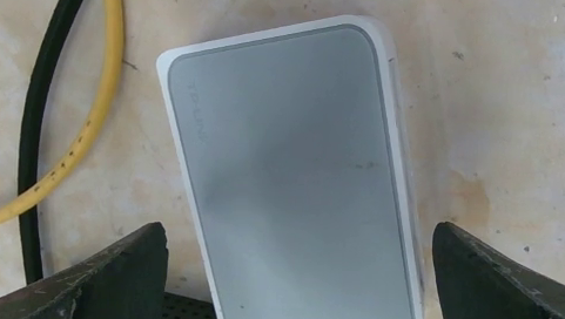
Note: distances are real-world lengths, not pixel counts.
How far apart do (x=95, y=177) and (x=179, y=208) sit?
0.122 ft

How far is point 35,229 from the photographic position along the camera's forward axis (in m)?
0.21

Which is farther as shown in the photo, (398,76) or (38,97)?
(38,97)

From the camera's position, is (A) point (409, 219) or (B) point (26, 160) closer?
(A) point (409, 219)

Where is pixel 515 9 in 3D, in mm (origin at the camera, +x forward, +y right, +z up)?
(140, 66, 42)

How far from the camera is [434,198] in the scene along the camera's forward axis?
162 mm

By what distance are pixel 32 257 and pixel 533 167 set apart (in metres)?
0.20

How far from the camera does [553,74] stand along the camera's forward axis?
0.14m

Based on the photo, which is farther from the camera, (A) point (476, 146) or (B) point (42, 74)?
(B) point (42, 74)

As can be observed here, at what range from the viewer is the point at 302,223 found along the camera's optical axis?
149 millimetres

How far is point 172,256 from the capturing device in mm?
202

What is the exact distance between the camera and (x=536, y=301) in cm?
8.4

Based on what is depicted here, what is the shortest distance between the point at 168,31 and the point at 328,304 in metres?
0.10

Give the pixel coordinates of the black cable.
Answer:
(64,26)

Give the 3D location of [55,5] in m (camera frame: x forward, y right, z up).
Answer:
(0.189, -0.082, 0.056)

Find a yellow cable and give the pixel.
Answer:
[113,29]

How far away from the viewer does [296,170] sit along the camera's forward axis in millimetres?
144

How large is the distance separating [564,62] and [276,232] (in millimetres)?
96

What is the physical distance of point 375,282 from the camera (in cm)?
14.7
